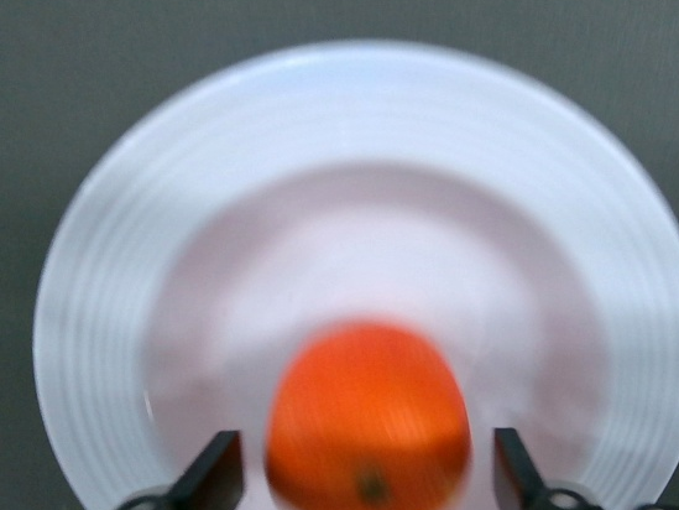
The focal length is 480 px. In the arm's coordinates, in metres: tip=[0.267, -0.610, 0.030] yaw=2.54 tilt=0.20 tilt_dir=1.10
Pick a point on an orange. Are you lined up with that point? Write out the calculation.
Orange: pixel (367, 428)
Spot straight below the gripper: (369, 465)
Offset right in the image ~ 0.001 m
Offset up in the image ~ 0.029 m
Image right, in the arm's axes = (cos(yaw), sin(yaw)) = (cos(2.54), sin(2.54)) = (-0.824, 0.566)
Image up, in the arm's axes = (-sin(yaw), cos(yaw)) = (-0.566, -0.824)
Move = offset right * image right + offset up * image up = 0.001 * (-0.824, 0.566) + 0.029 * (-0.566, -0.824) = (-0.017, -0.023) m
Target = tip + move = (0.267, -0.610) + (-0.017, -0.023) = (0.250, -0.633) m
Length of the move = sqrt((-0.017)**2 + (-0.023)**2) = 0.029 m
Lined up (within 0.02 m)? 0.029 >= 0.02, so no
